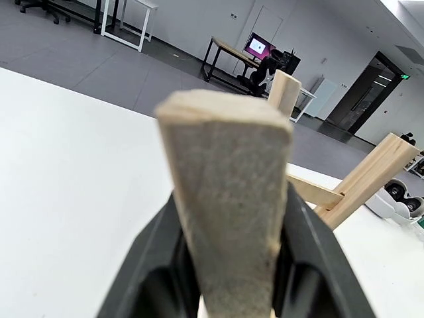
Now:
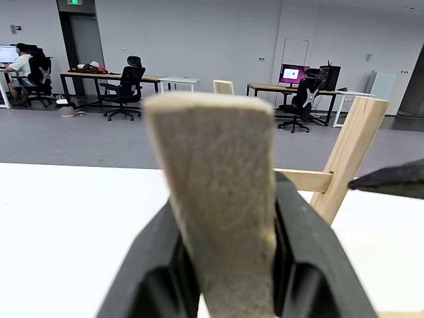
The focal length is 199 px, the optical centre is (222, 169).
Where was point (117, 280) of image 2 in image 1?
on the gripper
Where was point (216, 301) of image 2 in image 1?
on the gripper
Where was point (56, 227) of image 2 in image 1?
out of view
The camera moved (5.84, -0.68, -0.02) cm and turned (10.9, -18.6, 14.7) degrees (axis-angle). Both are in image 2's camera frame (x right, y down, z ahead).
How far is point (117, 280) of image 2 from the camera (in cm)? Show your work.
Match in image 1: it moves with the camera, so can't triangulate
Depth ≈ 5.3 cm
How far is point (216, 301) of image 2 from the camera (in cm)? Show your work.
Match in image 1: it moves with the camera, so can't triangulate
Depth ≈ 6.9 cm
